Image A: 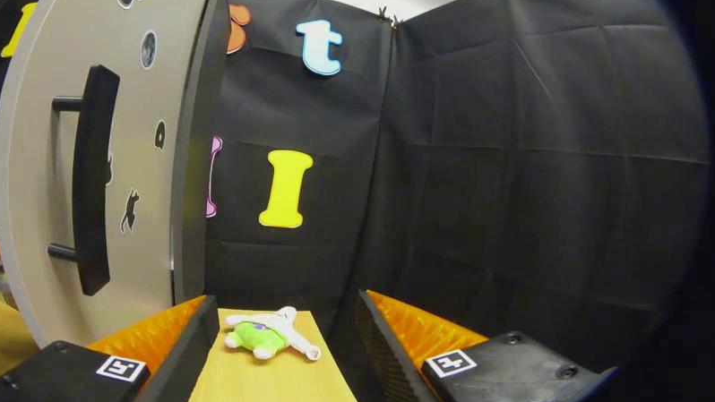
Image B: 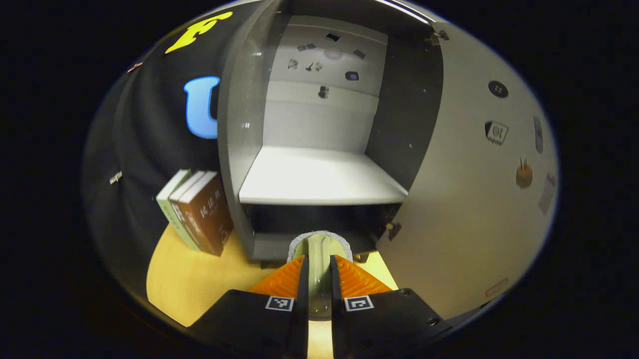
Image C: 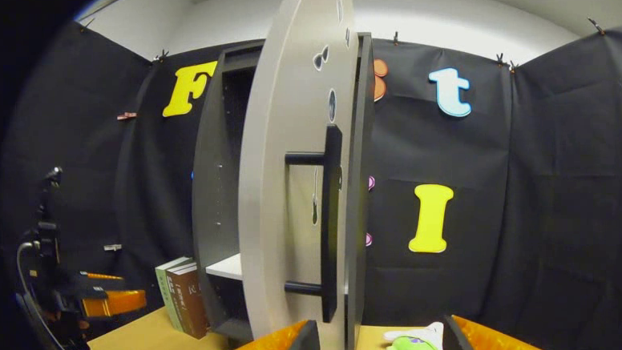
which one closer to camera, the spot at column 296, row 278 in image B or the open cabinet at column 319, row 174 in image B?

the spot at column 296, row 278 in image B

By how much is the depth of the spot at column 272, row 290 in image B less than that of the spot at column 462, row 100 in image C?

82.2 cm

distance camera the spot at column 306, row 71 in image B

about 39.3 cm

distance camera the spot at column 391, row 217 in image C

about 90.9 cm

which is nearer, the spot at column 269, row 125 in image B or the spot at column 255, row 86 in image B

the spot at column 255, row 86 in image B

